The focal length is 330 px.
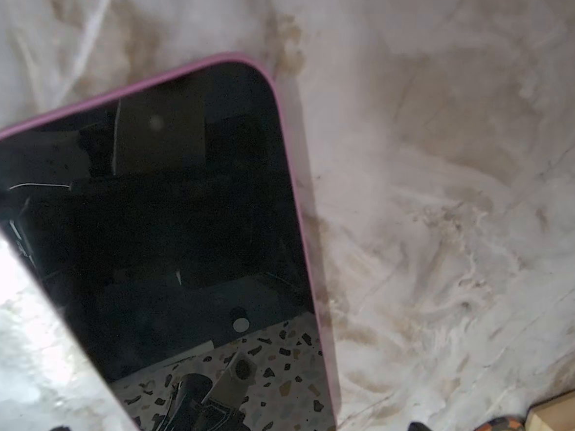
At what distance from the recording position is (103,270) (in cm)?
8.3

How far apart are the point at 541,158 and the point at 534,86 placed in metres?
0.02

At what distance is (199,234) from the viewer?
89 mm

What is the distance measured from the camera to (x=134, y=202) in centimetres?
8.0

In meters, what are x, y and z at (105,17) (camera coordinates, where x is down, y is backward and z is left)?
(-0.039, -0.070, 0.039)

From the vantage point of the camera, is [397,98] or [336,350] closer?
[397,98]

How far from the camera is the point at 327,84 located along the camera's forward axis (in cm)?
9.2

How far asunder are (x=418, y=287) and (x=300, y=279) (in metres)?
0.05

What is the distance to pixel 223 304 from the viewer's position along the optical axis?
99mm

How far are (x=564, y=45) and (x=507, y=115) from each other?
0.02m

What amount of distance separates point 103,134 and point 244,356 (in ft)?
0.26

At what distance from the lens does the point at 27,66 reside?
0.07 meters

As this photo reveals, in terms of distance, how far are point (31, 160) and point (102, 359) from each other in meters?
0.06

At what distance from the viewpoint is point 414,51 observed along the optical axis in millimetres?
97

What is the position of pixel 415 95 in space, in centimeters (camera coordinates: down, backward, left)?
(-3.0, -10.1, -3.4)

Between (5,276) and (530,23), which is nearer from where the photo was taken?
(5,276)

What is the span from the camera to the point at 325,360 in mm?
125

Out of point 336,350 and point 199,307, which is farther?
point 336,350

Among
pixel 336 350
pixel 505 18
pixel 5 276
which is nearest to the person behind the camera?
pixel 5 276

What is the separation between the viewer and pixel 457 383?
0.523 feet

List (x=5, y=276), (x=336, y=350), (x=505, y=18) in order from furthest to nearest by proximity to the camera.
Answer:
1. (x=336, y=350)
2. (x=505, y=18)
3. (x=5, y=276)

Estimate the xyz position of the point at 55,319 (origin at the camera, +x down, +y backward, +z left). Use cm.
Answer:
(2.9, -8.6, 6.9)

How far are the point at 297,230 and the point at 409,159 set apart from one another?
0.129 ft
